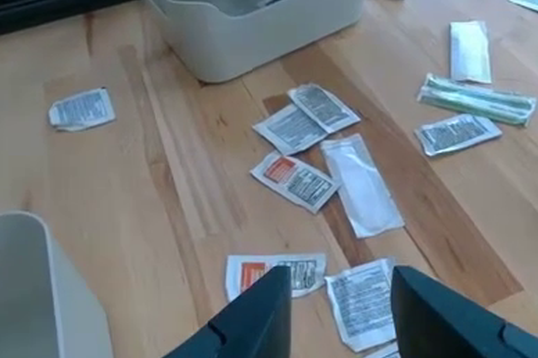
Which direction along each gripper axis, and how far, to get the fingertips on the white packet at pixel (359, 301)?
The fingertips will meet the white packet at pixel (359, 301) after a gripper-frame move of 2.2 cm right, 9.4 cm down and 13.7 cm forward.
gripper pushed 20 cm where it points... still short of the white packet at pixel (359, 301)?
no
